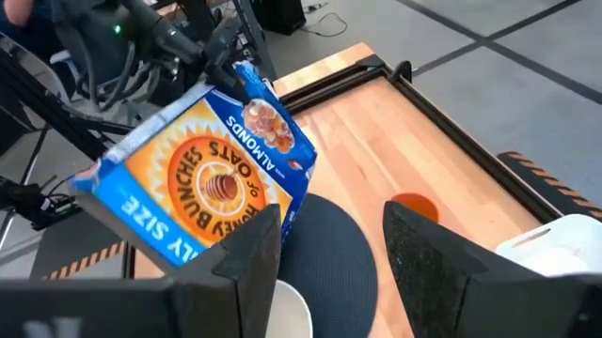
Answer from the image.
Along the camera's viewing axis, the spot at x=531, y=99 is 5.6 feet out.
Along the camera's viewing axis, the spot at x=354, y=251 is 1.7 feet out.
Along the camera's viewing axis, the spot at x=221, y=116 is 1.4 feet out.
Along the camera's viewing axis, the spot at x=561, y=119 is 5.1 feet out.
